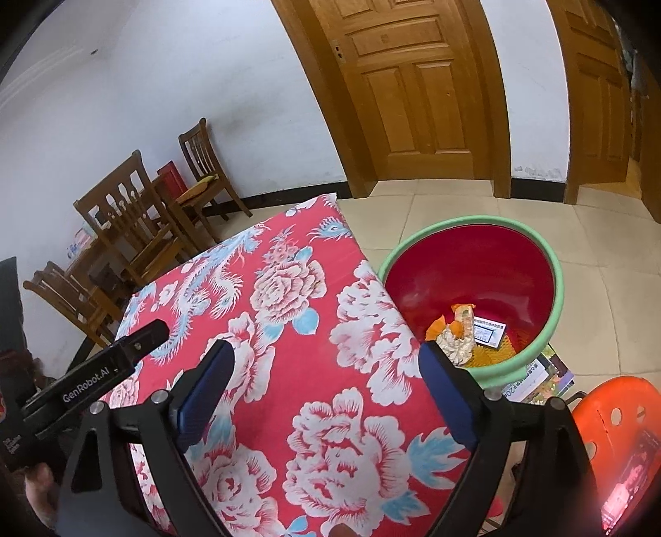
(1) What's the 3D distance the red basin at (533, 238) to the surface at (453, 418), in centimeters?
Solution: 30.1
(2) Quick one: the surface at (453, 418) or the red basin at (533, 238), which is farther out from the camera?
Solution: red basin at (533, 238)
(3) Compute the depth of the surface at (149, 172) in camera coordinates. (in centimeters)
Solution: 227.3
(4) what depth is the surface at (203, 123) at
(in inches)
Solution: 58.0
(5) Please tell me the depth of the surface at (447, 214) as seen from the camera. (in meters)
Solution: 1.182
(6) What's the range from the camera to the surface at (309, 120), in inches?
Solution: 51.3
